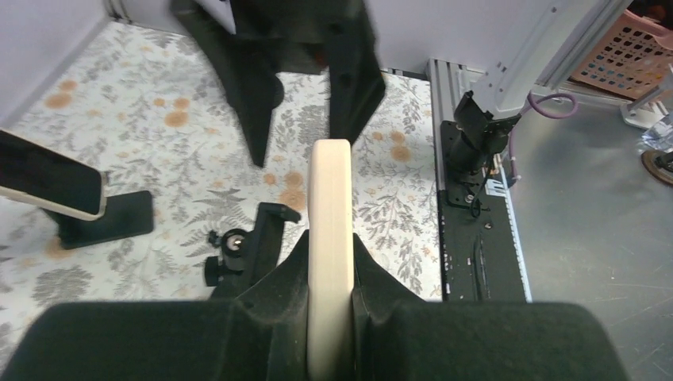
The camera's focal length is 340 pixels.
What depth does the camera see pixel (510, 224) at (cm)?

56.6 centimeters

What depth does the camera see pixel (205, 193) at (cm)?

52.5 centimeters

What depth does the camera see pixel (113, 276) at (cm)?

43.7 centimeters

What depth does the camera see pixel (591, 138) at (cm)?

72.7 centimeters

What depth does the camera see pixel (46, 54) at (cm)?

62.9 centimeters

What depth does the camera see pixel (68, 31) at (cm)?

67.0 centimeters

